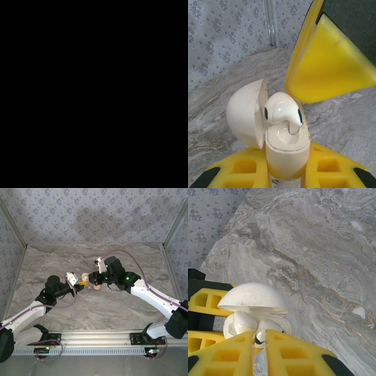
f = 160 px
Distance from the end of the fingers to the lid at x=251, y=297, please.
2.4 cm.

